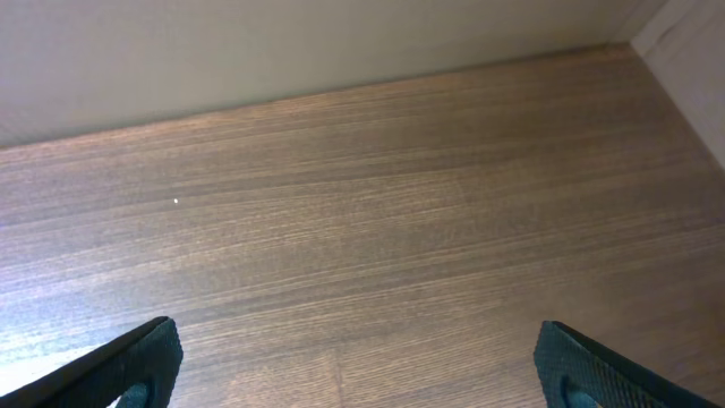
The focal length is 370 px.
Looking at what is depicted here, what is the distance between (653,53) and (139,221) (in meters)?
0.654

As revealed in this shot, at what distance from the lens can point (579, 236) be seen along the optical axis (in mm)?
385

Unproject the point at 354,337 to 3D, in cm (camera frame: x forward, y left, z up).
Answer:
(33.3, 0.5, -12.2)

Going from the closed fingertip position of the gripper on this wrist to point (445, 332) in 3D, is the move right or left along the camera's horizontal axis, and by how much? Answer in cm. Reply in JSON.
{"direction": "right", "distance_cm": 8.0}

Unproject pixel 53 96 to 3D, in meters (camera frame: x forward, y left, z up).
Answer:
(0.364, 0.306, 0.106)

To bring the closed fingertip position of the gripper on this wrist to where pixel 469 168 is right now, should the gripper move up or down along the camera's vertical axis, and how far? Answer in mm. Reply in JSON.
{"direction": "up", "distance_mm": 73}

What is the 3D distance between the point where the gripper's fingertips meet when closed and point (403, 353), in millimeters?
259

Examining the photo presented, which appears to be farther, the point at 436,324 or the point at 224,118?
the point at 224,118

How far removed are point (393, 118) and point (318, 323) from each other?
9.68 inches

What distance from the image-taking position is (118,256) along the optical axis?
0.355 m

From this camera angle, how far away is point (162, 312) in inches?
13.22

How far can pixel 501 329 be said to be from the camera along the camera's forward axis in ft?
1.122

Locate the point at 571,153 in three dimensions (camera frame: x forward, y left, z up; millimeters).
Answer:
(427, -248, 57)

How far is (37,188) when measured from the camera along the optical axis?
38.0 centimetres

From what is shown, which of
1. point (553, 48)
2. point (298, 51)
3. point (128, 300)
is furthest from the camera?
point (553, 48)

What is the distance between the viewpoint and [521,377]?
32.5 cm

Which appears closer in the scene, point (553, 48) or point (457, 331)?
point (457, 331)

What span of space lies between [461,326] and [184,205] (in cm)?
30.1

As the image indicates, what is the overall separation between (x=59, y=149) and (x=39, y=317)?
0.182 meters

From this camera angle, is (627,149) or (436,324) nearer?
(436,324)

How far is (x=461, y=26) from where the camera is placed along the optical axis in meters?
0.415

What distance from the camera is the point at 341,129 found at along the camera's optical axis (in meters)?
0.427

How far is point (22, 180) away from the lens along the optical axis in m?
0.383

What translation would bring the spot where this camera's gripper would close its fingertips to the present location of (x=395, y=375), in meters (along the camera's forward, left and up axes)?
(0.226, -0.032, -0.117)

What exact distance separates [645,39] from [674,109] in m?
0.103

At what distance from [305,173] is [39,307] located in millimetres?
275

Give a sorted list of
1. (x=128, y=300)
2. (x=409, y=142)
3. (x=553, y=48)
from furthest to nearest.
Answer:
(x=553, y=48)
(x=409, y=142)
(x=128, y=300)
